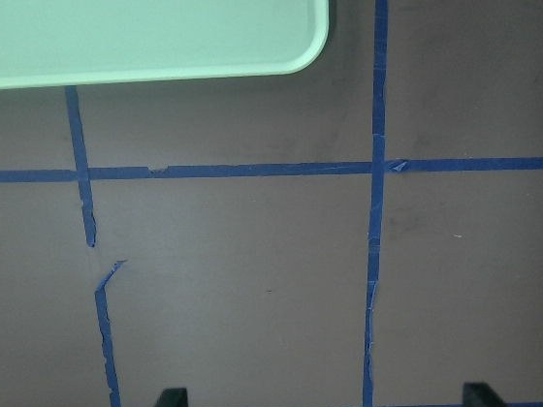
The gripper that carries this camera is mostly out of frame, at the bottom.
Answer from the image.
[request] For the next grasp on the mint-green tray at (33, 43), shift left or shift right?
[reply] Left
[request] How far into the scene is the mint-green tray, counting from the camera, in centimetres? Round it.
[reply] 34 cm
[request] Is it an upward or downward move in the gripper's image to point at the mint-green tray?
[reply] Up
